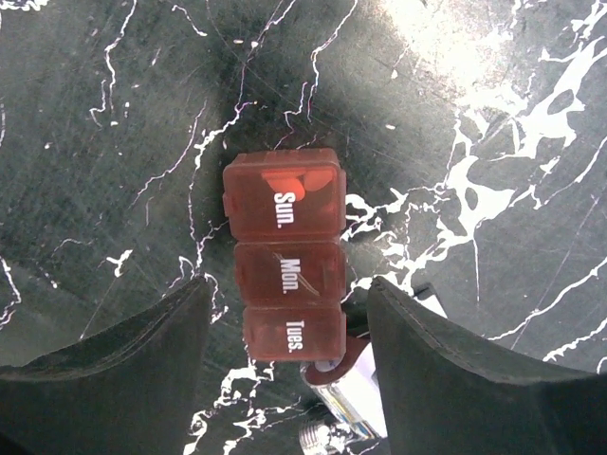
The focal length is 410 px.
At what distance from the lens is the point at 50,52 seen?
0.139 metres

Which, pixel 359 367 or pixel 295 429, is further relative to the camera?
pixel 295 429

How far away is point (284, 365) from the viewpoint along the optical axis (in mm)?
201

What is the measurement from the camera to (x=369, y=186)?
0.158m

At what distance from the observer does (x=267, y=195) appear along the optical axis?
0.443ft

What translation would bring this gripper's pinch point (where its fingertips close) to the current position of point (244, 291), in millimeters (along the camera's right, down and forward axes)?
(-16, 3, 4)

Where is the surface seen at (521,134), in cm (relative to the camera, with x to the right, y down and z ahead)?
(7.7, -3.3, 14.8)

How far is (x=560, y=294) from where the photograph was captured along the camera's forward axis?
178 mm

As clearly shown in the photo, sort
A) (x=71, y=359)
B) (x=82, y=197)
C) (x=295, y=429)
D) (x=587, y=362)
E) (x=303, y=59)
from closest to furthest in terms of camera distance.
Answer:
(x=71, y=359)
(x=303, y=59)
(x=82, y=197)
(x=587, y=362)
(x=295, y=429)

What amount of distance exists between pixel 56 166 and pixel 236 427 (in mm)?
161

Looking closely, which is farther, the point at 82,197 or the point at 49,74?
the point at 82,197

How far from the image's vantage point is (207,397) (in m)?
0.213

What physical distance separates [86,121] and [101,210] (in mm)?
36

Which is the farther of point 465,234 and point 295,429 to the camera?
point 295,429

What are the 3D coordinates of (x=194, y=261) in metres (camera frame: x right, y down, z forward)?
(-0.047, 0.014, 0.175)

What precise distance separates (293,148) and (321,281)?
5.0 centimetres

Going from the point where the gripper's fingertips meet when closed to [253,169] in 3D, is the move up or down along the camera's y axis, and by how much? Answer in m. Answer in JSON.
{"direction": "up", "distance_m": 0.039}

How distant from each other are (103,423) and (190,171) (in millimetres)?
108

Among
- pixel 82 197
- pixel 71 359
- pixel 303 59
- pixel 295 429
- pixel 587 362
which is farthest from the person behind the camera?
pixel 295 429

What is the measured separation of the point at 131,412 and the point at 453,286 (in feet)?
0.464

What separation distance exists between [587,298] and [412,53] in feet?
0.427

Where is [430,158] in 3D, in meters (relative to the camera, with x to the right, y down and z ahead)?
(0.047, -0.025, 0.153)

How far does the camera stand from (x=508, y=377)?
0.192 feet

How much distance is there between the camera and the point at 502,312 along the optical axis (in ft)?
0.599

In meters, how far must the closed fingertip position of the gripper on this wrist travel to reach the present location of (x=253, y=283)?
0.013

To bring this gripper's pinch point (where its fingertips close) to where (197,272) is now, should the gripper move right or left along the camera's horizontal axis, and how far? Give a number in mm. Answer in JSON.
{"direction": "left", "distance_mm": 40}

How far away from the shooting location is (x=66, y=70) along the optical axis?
142mm
